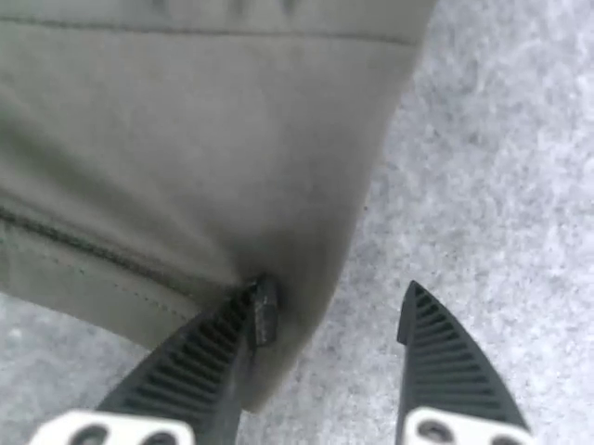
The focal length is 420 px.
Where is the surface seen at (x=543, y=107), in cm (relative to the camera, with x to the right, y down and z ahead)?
(7.2, -3.5, 12.7)

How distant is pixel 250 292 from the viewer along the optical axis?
119 mm

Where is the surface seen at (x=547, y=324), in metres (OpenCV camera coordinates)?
(0.086, 0.037, 0.150)

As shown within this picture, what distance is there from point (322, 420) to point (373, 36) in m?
0.120

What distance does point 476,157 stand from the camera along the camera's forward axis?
0.127 m

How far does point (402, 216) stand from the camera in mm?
127

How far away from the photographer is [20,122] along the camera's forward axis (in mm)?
99

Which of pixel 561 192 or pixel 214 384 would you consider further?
pixel 561 192

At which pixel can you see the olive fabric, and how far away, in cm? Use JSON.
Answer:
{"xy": [185, 139], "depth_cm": 10.9}

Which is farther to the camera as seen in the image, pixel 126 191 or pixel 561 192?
pixel 561 192

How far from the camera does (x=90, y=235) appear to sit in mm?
109

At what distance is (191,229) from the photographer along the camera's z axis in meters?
0.115

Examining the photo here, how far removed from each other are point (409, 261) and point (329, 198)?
0.035 m

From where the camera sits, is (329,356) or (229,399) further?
(329,356)

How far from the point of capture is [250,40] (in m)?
0.106

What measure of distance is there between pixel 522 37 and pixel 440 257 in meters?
0.068

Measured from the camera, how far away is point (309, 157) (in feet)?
0.380

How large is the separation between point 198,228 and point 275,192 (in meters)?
0.024
